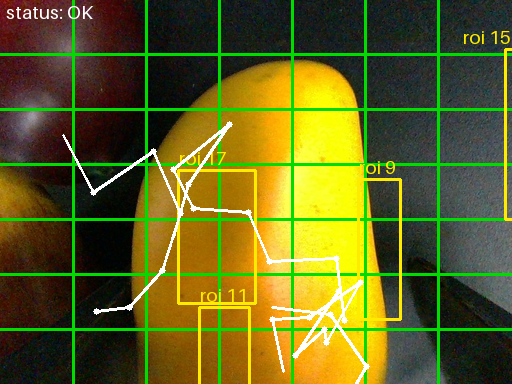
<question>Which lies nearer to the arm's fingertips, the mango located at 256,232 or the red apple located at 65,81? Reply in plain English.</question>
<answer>I'd say the mango.</answer>
